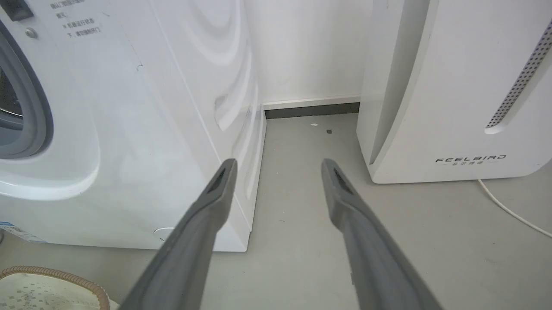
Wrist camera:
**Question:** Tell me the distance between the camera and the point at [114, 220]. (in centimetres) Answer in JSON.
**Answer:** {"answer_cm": 38}

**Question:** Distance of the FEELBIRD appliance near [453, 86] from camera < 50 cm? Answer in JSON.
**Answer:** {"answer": true}

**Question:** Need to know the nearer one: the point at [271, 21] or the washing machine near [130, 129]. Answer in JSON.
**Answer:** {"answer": "washing machine near [130, 129]"}

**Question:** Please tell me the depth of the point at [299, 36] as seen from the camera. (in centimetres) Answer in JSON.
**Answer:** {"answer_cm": 62}

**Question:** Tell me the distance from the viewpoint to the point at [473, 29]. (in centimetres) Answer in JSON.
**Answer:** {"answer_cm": 27}

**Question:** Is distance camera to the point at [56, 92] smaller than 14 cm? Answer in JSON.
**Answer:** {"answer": false}

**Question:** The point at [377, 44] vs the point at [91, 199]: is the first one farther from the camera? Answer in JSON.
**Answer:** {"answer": true}

